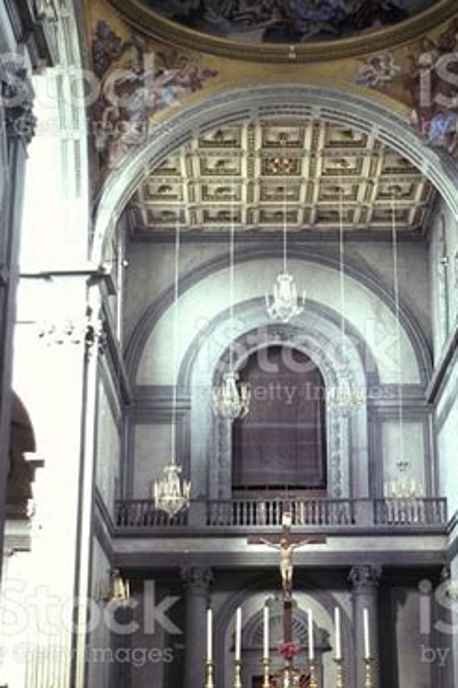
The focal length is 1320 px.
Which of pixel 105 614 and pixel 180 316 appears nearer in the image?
pixel 105 614

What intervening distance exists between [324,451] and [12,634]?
761cm

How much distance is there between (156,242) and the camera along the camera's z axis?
2791cm

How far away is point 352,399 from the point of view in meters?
25.0

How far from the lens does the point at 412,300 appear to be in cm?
2752

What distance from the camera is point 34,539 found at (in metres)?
19.7

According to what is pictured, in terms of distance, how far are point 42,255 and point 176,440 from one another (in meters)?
7.05

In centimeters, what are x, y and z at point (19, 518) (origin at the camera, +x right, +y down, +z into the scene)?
(-415, 347, 2649)

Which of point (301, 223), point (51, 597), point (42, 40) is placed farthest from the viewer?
point (301, 223)

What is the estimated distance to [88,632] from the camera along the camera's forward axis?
19740 mm

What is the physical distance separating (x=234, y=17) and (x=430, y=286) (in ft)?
28.3

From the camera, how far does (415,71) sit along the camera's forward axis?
20.9 metres

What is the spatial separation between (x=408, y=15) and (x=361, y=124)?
1865 millimetres

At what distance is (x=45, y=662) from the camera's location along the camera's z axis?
739 inches

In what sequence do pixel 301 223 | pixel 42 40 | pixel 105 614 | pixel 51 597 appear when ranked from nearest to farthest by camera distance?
pixel 42 40 < pixel 51 597 < pixel 105 614 < pixel 301 223

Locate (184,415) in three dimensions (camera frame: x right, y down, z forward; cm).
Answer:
(-91, 147, 2701)

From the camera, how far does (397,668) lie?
2514 cm

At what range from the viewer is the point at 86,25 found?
19903 millimetres

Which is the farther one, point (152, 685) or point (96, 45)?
point (152, 685)

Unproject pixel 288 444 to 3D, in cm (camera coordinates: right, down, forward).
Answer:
(124, 207, 2730)

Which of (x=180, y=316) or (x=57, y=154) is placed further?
(x=180, y=316)

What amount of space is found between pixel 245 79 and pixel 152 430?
8449 mm

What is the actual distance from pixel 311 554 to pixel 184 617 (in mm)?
2697
